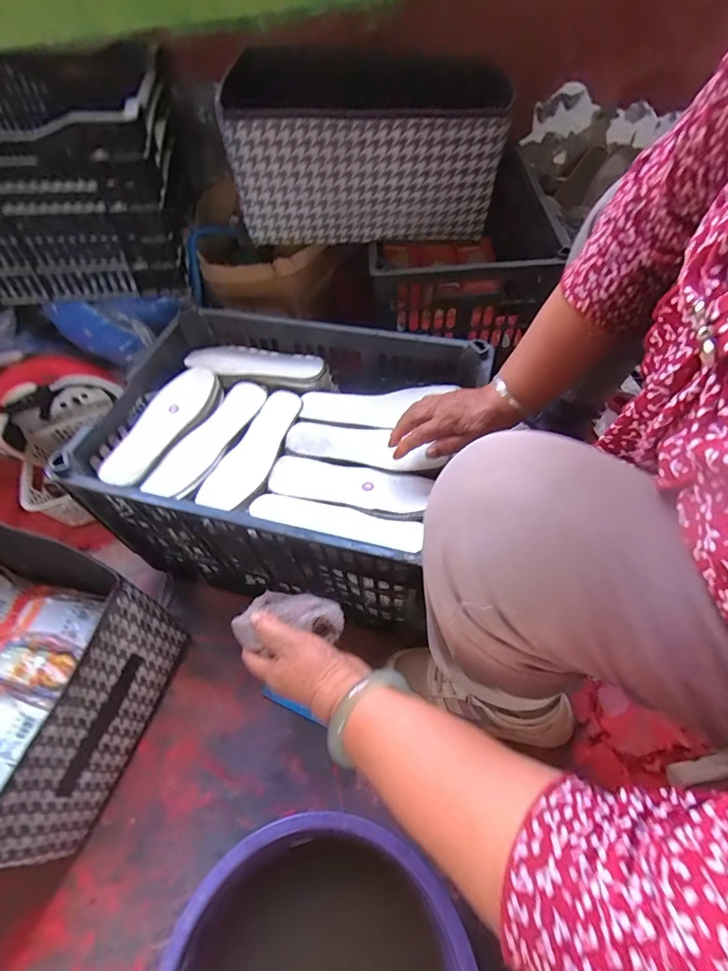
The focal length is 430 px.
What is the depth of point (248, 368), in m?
0.672
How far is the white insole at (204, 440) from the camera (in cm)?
60.6
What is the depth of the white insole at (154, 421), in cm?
60.8
